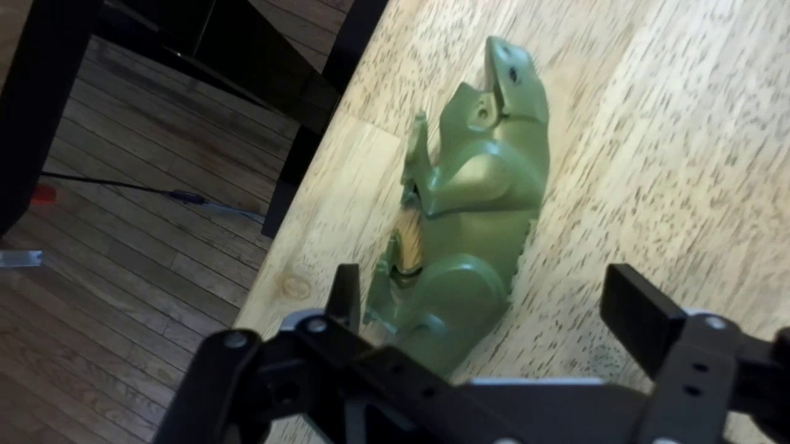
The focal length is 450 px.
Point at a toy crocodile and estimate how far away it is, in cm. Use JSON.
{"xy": [440, 301], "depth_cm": 17.0}
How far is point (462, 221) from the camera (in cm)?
16.7
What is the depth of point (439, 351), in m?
0.181
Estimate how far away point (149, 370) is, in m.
1.180
